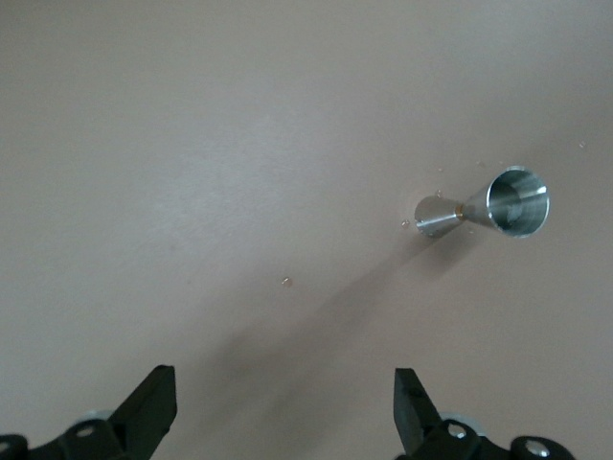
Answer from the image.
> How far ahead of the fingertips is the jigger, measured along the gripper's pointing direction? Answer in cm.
Approx. 9.5 cm.
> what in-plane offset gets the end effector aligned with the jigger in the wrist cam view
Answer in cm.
12.9 cm right / 7.3 cm up.
